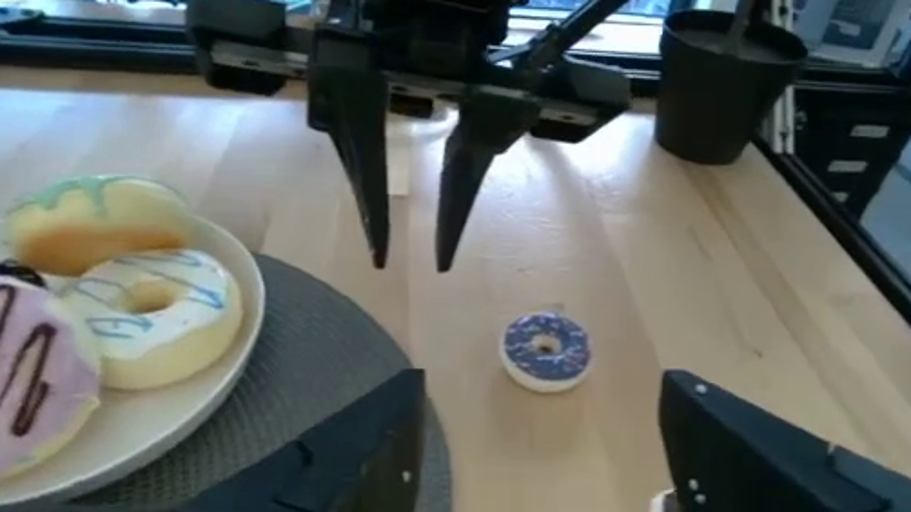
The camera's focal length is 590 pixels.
Please tell me the depth of the pink donut near (2,351) as seen from the camera.
(A) 6cm (B) 23cm (C) 12cm (D) 44cm
B
how wide would u say the small blue-iced donut near (547,354) is
(A) 9cm (B) 5cm
B
How far apart are the pink donut near (2,351) and the small blue-iced donut near (547,354) in real space, point to point?
(A) 24cm (B) 12cm
A
